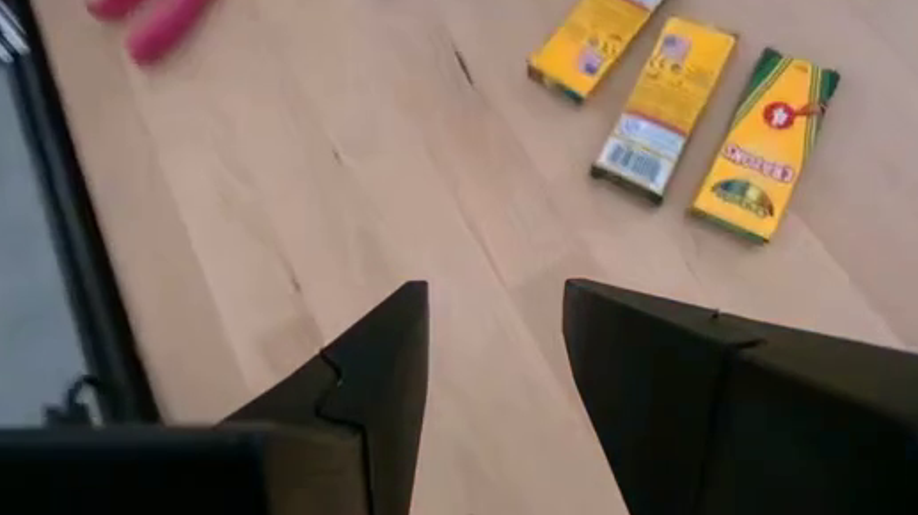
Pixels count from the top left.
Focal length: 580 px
**Question:** Say the robot moves its gripper 0.37 m forward in the direction it's pointing. Would the fingertips end up short of where they'd be level with the yellow crayon box at pixel (x=773, y=134)?
**Answer:** no

**Question:** Does shifting the gripper rightward move it toward the yellow crayon box at pixel (x=773, y=134)?
**Answer:** yes

